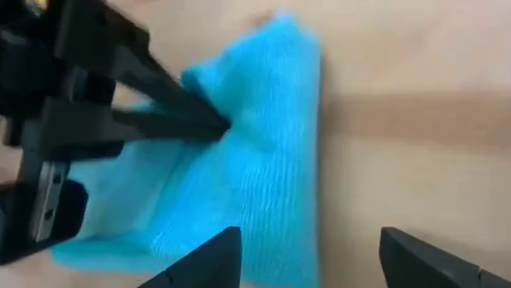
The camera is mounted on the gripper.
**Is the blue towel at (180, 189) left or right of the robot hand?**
Looks like left.

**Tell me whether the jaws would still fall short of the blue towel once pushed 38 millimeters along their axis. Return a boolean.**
True

